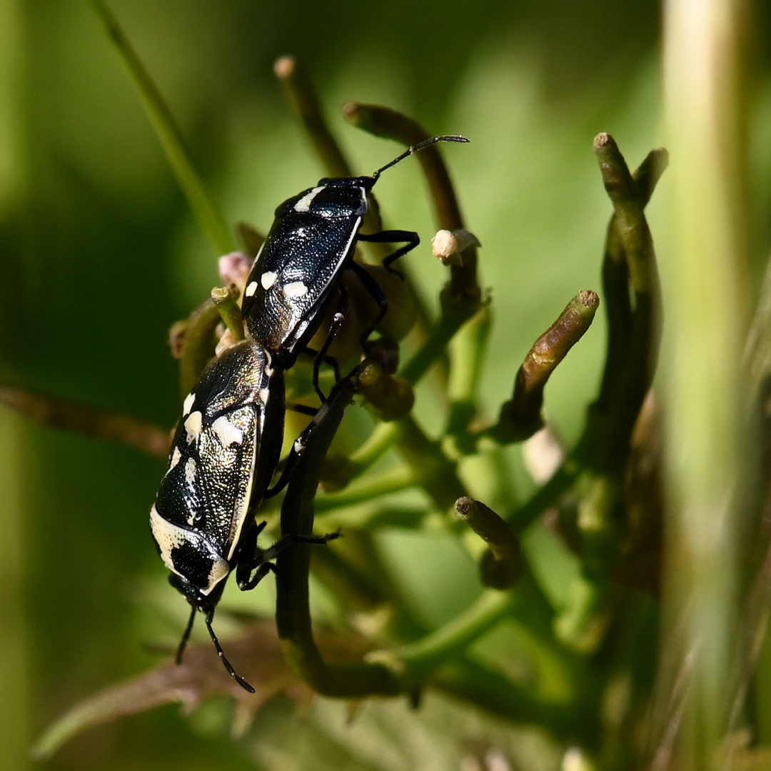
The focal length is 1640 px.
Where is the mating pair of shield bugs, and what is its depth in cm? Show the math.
Pixel: (254, 395)
Endpoints: (177, 657), (416, 144)
Size in pixels = √((416 - 177)² + (657 - 144)²) = 566 px
Real size ≈ 1.4 cm
Depth = focal length · real size / size in pixels = 1640 · 1.4 / 566 = 4.1 cm
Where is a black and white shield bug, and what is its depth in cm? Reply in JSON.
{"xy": [220, 482], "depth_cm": 4.0}
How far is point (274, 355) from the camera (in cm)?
3.9
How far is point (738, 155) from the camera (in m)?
0.033
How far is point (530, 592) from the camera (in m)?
0.042
